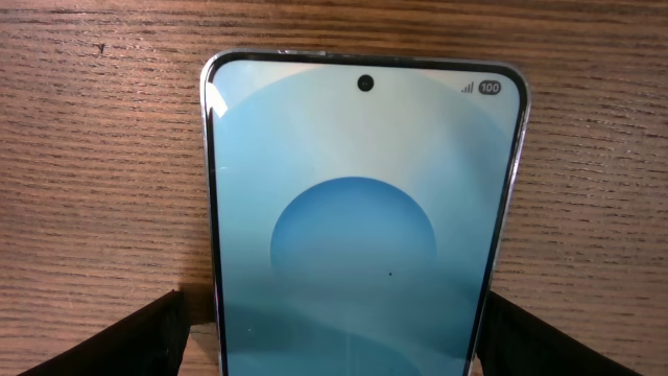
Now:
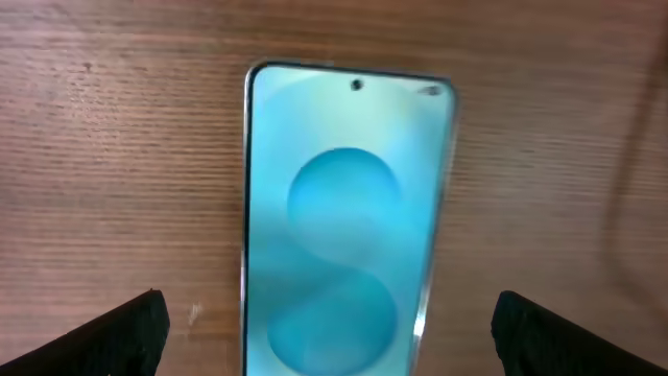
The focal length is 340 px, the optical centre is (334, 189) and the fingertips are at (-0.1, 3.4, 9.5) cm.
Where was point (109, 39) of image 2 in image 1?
[127, 9]
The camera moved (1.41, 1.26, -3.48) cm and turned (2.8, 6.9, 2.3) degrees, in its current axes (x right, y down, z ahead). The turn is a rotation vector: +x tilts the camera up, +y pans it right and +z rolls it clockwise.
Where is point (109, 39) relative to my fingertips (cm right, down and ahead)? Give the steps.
In image 1: (127, 9)
Lens distortion: small
With the camera's turn undone = (127, 9) rotated by (-2.8, -6.9, -2.3) degrees = (65, 25)
Disparity in x = 65 - 109 = -44 px
Pixels from centre = 65 - 334 = -269 px
Depth = (focal length * move right - pixels from centre * move ahead) / disparity = (340 * 1.41 - (-269) * (-3.48)) / (-44) = (479.4 - 936.12) / (-44) = -456.72 / (-44) = 10.4 cm
Right of the camera: about -7.0 cm
Down from the camera: about -4.7 cm
Offset = (right, down, depth) - fingertips = (-7.0, -4.7, 10.4) - (-0.1, 3.4, 9.5) = (-6.9, -8.1, 0.9) cm
Between the fingers? no
